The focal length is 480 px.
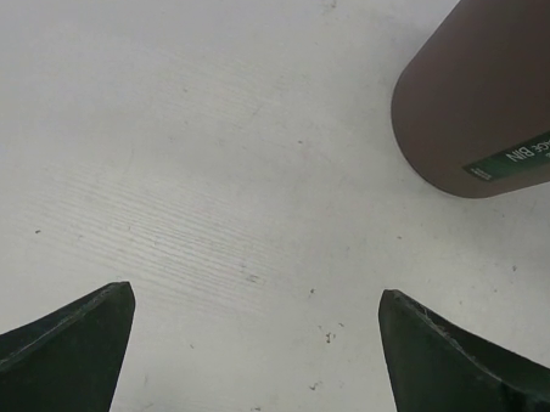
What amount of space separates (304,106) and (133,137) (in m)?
0.155

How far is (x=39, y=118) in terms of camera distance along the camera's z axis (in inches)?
15.33

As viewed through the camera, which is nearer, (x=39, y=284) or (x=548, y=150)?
(x=548, y=150)

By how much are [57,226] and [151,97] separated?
0.436ft

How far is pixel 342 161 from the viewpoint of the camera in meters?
0.441

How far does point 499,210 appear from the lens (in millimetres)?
468

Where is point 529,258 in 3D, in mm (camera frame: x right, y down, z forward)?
(249, 51, 464)

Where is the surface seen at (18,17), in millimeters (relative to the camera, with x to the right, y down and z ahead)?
(-213, -156, 404)

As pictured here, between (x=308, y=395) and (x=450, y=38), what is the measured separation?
300mm

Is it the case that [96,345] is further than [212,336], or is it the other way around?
[212,336]

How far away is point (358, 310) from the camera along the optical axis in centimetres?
41.3

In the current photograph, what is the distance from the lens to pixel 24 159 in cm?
37.9

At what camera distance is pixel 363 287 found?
41.9 centimetres

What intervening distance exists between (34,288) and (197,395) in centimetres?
15.1

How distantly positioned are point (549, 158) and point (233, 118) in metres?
0.249

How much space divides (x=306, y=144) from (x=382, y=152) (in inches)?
2.93

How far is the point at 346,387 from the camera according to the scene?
39.6cm

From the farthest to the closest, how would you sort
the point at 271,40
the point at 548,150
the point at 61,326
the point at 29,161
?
the point at 271,40 → the point at 29,161 → the point at 548,150 → the point at 61,326

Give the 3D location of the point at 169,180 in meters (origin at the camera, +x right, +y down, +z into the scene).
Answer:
(-0.088, -0.021, 0.402)

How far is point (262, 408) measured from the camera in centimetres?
37.7

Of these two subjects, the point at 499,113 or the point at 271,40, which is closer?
the point at 499,113

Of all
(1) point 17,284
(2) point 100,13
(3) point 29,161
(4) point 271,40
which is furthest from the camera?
(4) point 271,40

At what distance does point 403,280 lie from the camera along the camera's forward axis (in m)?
0.429
